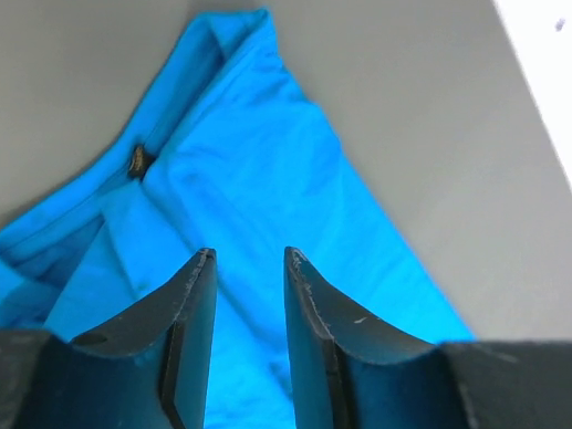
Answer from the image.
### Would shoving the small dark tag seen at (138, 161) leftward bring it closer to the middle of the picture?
no

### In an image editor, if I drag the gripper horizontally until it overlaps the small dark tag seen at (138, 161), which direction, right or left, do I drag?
left

